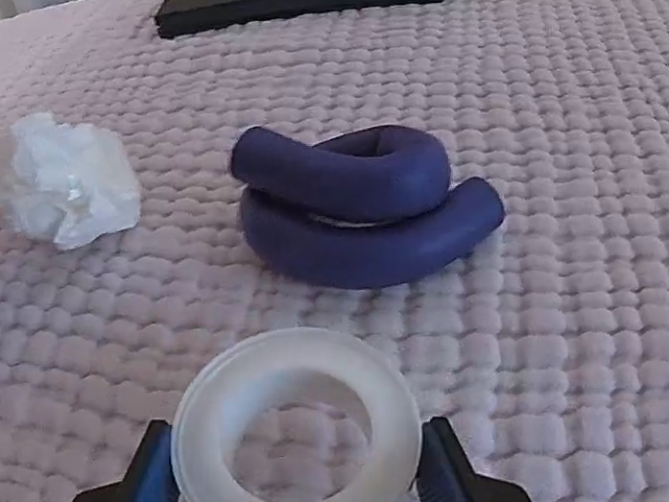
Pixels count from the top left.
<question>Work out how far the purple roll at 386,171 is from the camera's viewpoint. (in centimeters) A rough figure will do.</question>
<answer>Close to 17 cm.</answer>
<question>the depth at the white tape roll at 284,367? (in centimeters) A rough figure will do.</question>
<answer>Depth: 13 cm.</answer>
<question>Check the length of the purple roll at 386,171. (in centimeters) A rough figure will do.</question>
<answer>Around 7 cm long.</answer>
